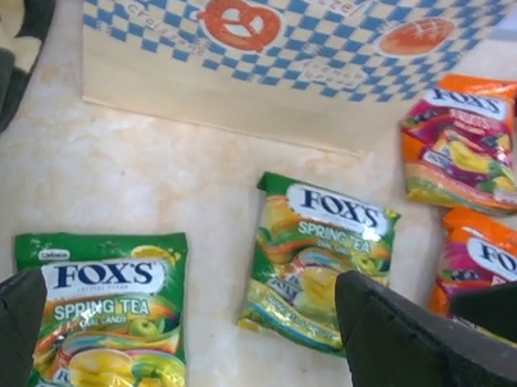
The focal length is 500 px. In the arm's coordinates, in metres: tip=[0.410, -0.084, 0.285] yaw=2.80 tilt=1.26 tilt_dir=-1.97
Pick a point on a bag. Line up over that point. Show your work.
Bag: pixel (299, 27)
Going straight down, the gripper lands at: (138, 364)
Error right in the picture ≈ 0.083 m
Error up in the picture ≈ 0.192 m
Picture right, in the arm's axes = (cos(yaw), sin(yaw)) = (cos(2.80), sin(2.80)) = (-0.942, 0.335)
Picture up, in the arm's axes = (-sin(yaw), cos(yaw)) = (-0.335, -0.942)
Move = error right · picture right + error up · picture up = 0.083 · (-0.942, 0.335) + 0.192 · (-0.335, -0.942) = (-0.143, -0.153) m
Target = tip + move = (0.410, -0.084) + (-0.143, -0.153) = (0.267, -0.237) m
Length of the move = √((-0.143)² + (-0.153)²) = 0.209 m
Lined up before the move (within 0.02 m)? 0.209 ≥ 0.02, so no
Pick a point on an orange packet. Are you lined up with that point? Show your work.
Orange packet: pixel (456, 132)
Going straight down, the gripper lands at: (138, 364)
Error right in the picture ≈ 0.306 m
Error up in the picture ≈ 0.230 m
Picture right, in the arm's axes = (cos(yaw), sin(yaw)) = (cos(2.80), sin(2.80)) = (-0.942, 0.335)
Picture up, in the arm's axes = (-sin(yaw), cos(yaw)) = (-0.335, -0.942)
Move = error right · picture right + error up · picture up = 0.306 · (-0.942, 0.335) + 0.230 · (-0.335, -0.942) = (-0.365, -0.114) m
Target = tip + move = (0.410, -0.084) + (-0.365, -0.114) = (0.045, -0.198) m
Length of the move = √((-0.365)² + (-0.114)²) = 0.382 m
Lined up (within 0.02 m)? 0.382 ≥ 0.02, so no
